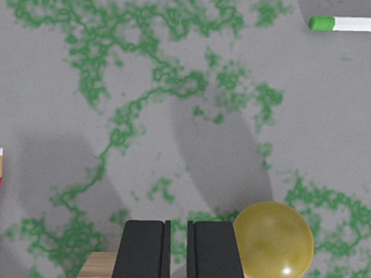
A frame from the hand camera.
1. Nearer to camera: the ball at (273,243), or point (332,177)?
ball at (273,243)
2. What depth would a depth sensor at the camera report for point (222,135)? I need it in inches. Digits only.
7.5
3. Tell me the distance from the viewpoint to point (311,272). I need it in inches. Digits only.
7.6
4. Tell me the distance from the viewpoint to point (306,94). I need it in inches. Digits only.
7.6
